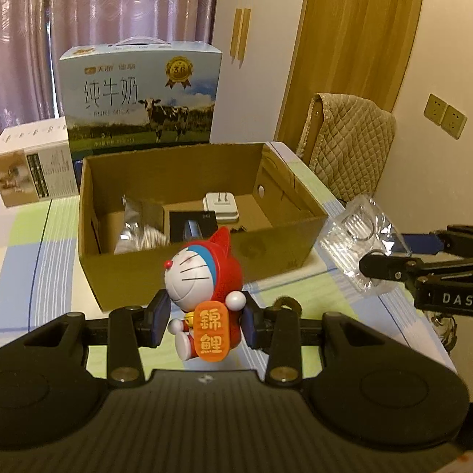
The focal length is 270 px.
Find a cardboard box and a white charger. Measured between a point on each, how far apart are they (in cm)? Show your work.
Cardboard box: at (29, 160), depth: about 42.8 cm
White charger: at (219, 202), depth: about 50.7 cm
Difference across the image: about 37.1 cm
Depth difference = 50.7 - 42.8 = 7.9 cm
Straight-line distance = sqrt(difference across the image^2 + depth difference^2) = sqrt(37.1^2 + 7.9^2) = 37.9 cm
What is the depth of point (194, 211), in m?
0.460
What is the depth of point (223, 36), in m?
1.009
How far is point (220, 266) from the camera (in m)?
0.130
